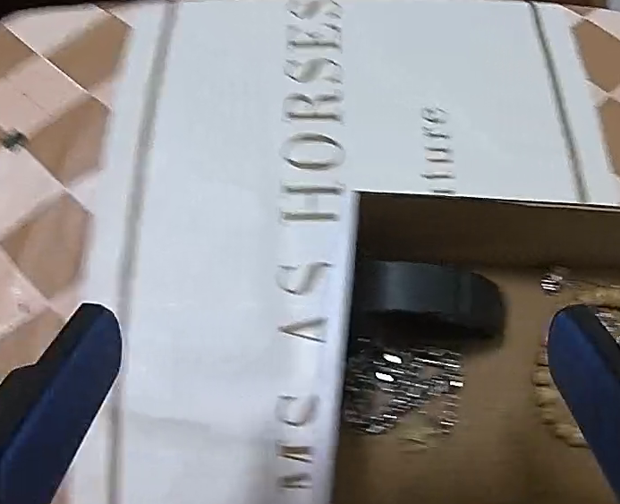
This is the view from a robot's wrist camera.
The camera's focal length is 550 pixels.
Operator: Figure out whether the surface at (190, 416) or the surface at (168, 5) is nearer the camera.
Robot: the surface at (190, 416)
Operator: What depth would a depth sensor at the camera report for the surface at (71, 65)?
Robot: 290 mm
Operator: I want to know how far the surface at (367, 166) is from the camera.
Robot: 266 mm
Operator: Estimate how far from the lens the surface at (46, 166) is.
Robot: 270 mm
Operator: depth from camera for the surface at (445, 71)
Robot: 283 mm
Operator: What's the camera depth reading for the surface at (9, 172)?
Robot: 269 mm
